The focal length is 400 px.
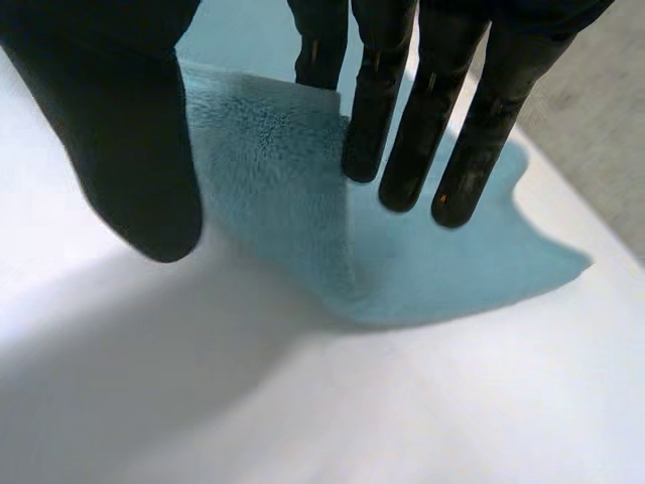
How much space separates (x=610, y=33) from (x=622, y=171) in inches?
7.59

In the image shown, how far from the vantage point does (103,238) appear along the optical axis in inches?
8.84

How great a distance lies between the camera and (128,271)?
220 mm

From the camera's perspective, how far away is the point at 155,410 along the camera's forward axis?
19.4cm

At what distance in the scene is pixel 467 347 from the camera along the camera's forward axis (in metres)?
0.302

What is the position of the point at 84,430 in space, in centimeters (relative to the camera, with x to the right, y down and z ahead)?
(-10.7, 8.7, 17.9)

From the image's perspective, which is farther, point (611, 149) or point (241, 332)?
point (611, 149)

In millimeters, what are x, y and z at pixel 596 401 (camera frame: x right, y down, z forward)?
(238, 140, 337)

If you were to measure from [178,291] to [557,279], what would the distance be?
0.394 metres

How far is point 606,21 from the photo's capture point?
539mm

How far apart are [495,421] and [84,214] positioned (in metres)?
0.302

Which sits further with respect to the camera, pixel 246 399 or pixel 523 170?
pixel 523 170

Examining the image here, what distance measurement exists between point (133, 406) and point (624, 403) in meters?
0.402

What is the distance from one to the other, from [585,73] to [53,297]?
27.34 inches

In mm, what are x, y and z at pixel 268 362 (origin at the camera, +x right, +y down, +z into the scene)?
(-29, 71, 228)

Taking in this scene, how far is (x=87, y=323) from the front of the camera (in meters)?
0.200

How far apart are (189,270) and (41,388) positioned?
0.293 feet

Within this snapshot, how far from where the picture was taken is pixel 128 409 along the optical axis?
19.0 centimetres

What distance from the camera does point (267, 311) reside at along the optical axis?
0.793ft

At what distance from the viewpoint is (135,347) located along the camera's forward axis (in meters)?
0.203

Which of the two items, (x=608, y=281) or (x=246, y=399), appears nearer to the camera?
(x=246, y=399)
